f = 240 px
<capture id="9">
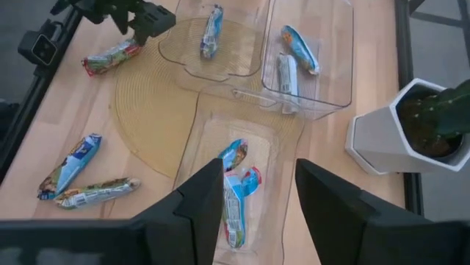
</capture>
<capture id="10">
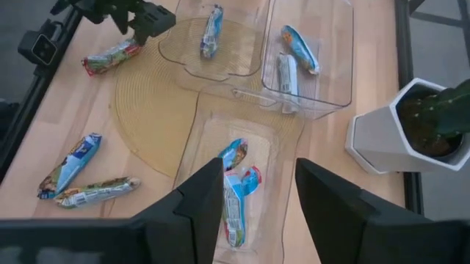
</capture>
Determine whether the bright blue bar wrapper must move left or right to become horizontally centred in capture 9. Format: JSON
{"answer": "right"}

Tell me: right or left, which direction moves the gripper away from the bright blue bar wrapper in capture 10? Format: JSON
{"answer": "right"}

